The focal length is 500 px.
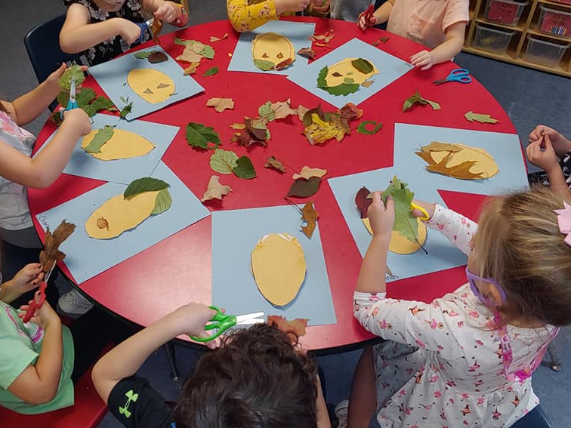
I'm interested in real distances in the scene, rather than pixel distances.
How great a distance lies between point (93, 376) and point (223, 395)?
43 centimetres

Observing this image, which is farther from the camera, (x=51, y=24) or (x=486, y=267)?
(x=51, y=24)

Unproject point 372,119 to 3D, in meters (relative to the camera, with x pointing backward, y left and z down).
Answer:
(-1.58, -0.28, -0.30)

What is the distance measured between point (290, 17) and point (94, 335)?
1.44 metres

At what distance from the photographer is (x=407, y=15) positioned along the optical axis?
213 centimetres

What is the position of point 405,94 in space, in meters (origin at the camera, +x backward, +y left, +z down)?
(-1.67, -0.41, -0.40)

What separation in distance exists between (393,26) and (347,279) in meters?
1.47

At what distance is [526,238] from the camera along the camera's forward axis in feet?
3.11

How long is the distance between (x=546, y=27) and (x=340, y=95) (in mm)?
2173

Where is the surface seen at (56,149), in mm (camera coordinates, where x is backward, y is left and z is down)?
(-1336, 619, -174)

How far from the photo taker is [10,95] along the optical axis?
3.09 m

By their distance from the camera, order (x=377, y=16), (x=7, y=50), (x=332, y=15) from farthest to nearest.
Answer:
(x=7, y=50) → (x=332, y=15) → (x=377, y=16)

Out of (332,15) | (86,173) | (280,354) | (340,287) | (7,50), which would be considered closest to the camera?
(280,354)

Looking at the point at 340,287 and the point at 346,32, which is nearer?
the point at 340,287

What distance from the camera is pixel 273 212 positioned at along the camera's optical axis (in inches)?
51.6

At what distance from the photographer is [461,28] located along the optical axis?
1.93 metres

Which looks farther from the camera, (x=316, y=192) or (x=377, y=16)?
(x=377, y=16)

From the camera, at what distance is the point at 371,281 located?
3.62 ft

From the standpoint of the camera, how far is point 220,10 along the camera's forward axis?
152 inches

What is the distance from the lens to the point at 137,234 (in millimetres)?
1256

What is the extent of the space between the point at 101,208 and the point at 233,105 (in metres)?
0.56

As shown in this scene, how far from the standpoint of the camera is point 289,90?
5.51 ft

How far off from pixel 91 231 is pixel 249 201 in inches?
16.1
